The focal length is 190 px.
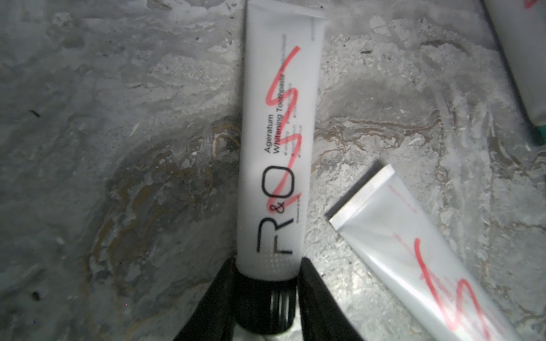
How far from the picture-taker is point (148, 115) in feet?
0.346

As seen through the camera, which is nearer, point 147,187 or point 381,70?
point 147,187

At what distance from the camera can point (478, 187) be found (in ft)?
0.423

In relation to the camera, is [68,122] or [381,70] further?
[381,70]

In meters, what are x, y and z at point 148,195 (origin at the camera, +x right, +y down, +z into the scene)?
(-0.066, 0.016, 0.103)

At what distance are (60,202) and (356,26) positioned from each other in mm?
198

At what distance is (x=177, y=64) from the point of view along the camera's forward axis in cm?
10.9

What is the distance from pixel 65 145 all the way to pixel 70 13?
0.070m

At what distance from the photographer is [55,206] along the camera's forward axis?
0.098 meters

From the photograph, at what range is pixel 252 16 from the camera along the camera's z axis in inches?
4.31

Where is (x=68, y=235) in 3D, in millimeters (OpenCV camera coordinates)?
(-104, 34, 98)

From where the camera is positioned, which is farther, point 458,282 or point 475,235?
point 475,235

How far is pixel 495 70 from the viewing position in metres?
0.139

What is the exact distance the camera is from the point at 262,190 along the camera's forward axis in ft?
0.296

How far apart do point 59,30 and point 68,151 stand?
63 millimetres

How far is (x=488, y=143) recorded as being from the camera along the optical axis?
13.3 centimetres

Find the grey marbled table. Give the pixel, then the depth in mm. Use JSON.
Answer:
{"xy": [118, 147], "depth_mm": 103}

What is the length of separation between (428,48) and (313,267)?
157 mm
